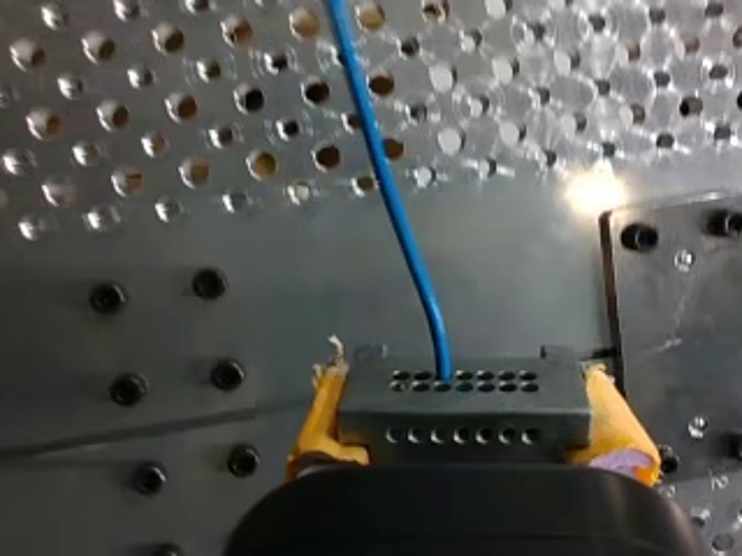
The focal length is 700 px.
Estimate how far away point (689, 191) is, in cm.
23.7
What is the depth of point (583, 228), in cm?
23.4
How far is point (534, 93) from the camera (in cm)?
22.5
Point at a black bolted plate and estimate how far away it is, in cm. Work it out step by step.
Position in the image: (682, 325)
Endpoints: (674, 198), (691, 477)
Size in the image = √((691 − 674)² + (477 − 198)²) = 280 px
True size ≈ 9.9 cm
Depth = focal length × true size ÷ size in the image = 700 × 9.9 ÷ 280 = 24.8 cm
